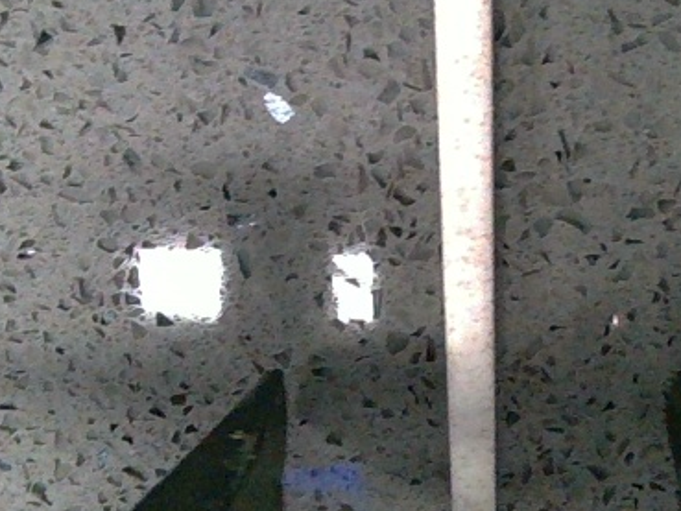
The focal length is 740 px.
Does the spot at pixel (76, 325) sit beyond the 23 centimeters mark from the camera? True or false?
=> false
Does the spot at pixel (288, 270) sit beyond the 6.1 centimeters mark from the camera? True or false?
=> true
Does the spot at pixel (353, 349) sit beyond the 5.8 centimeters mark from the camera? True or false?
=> true
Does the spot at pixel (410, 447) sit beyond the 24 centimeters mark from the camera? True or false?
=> false
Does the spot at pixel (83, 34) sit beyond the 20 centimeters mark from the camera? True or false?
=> false
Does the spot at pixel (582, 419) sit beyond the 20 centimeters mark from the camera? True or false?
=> false
